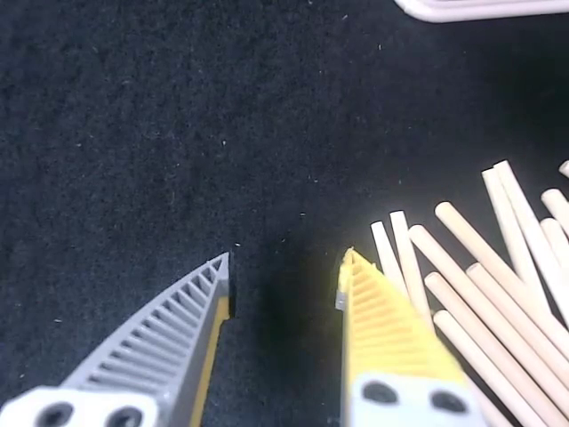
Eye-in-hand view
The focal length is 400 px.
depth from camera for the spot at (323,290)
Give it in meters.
Roughly 0.14 meters.

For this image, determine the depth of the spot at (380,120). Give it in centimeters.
Roughly 15 centimeters.

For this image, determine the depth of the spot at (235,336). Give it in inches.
Roughly 6 inches.

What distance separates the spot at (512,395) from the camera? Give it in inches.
Roughly 5 inches.

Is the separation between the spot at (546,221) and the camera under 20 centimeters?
Yep.

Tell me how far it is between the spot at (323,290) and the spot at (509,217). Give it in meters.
Roughly 0.07 meters.

